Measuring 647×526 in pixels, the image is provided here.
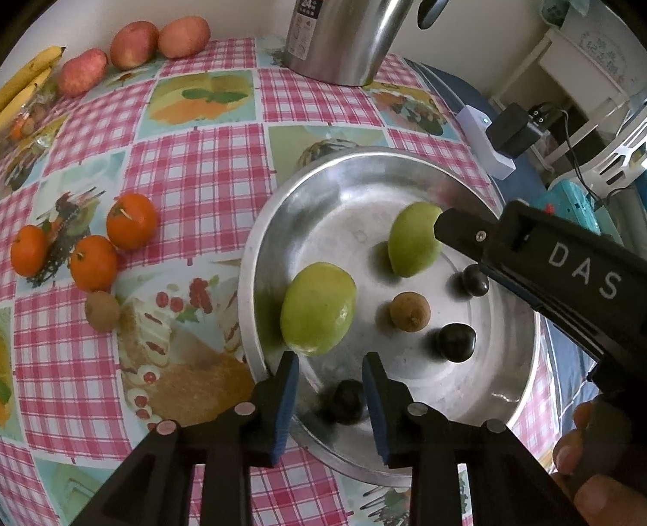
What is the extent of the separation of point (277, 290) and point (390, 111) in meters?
0.248

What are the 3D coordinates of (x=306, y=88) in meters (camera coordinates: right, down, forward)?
(-0.020, -0.197, 0.250)

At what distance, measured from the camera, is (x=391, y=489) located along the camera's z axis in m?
0.124

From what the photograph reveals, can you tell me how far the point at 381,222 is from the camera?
199 mm

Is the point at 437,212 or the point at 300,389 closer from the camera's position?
the point at 300,389

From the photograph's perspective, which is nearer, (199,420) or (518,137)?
(199,420)

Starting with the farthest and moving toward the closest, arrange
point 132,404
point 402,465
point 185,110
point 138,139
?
point 185,110, point 138,139, point 132,404, point 402,465

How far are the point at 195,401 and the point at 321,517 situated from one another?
110mm

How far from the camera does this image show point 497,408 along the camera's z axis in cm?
14.6

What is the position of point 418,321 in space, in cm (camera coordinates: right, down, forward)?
(5.8, 3.5, 15.3)

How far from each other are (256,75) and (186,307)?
0.265 m

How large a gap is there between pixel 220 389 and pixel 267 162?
16.6cm

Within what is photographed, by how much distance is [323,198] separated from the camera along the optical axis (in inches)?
7.05

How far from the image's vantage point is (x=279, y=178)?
19.4 cm

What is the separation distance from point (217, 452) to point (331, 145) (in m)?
0.231

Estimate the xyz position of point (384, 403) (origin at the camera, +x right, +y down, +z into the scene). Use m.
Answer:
(0.021, 0.047, 0.078)

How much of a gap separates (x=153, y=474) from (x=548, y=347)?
0.343 m

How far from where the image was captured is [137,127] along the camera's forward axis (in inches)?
7.20

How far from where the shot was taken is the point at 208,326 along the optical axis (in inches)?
5.69

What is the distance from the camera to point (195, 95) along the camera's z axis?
0.690 feet

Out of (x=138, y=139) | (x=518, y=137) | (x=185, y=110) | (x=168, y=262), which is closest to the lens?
(x=168, y=262)

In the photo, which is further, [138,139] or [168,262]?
[138,139]

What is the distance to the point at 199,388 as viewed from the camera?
12.9 cm
